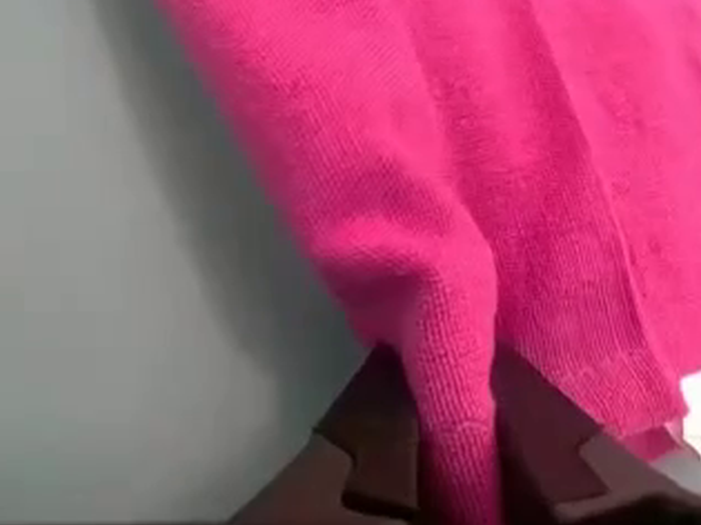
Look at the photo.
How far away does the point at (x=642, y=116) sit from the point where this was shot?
Approx. 160 millimeters

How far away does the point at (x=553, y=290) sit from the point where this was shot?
Approx. 128 millimeters

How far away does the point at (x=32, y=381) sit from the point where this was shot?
Approx. 97 millimeters

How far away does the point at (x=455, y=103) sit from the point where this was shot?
Approx. 135 millimeters

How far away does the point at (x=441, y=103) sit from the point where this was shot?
Approx. 133 millimeters

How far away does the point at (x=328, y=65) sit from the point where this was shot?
Approx. 116 millimeters

